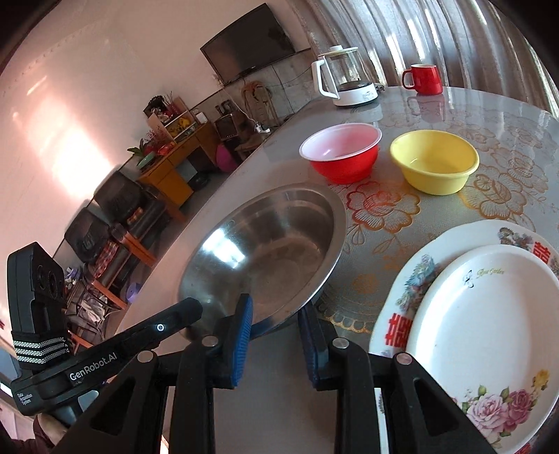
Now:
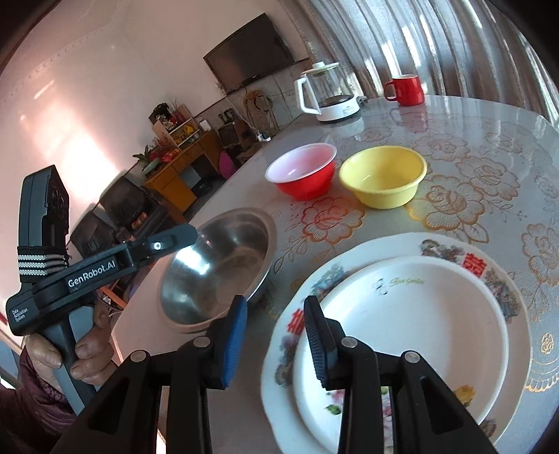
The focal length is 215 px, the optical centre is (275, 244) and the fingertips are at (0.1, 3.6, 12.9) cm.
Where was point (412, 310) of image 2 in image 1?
[495, 302]
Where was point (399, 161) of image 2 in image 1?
[446, 146]
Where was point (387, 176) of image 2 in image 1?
[434, 161]
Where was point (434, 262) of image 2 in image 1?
[513, 250]
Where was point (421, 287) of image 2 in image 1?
[502, 277]
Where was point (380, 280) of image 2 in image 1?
[470, 272]
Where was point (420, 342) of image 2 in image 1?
[504, 335]
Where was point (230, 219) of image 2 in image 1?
[277, 198]
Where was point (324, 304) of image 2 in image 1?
[426, 302]
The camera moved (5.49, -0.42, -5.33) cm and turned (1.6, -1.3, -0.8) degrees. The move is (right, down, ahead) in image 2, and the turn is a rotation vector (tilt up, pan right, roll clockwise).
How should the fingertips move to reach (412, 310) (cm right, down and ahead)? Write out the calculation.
In image 1: (495, 302)
Lens distortion: too large to triangulate
Depth by eye ~ 13.8 cm
Right of the camera ~ 10.8 cm
Down from the camera ~ 5.2 cm
From the fingertips = (right, down, depth) - fingertips = (10.8, 5.2, 13.8) - (0.1, 3.6, 12.9) = (10.7, 1.6, 0.9) cm
Between the fingers? no
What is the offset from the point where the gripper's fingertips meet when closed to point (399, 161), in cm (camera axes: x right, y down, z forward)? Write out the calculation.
In image 1: (446, 146)
Lens distortion: too large to triangulate
Depth by eye ~ 23.9 cm
Right of the camera ~ 16.8 cm
Down from the camera ~ -11.1 cm
From the fingertips = (right, down, depth) - fingertips = (16.8, -11.1, 23.9) - (0.1, 3.6, 12.9) = (16.7, -14.7, 11.0) cm
Between the fingers? no
